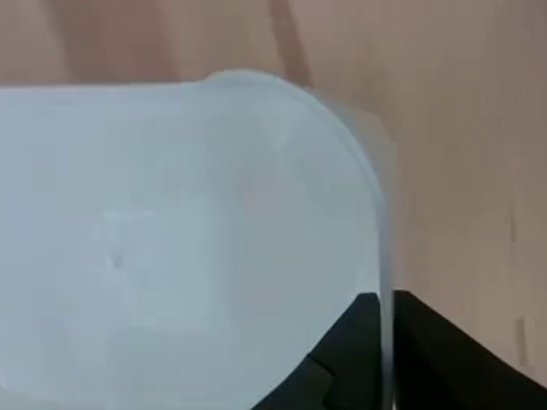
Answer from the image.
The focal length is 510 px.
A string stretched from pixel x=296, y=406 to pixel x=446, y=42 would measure 197 mm.
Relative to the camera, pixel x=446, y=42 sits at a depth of 216 mm.
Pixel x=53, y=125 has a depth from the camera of 228 mm.
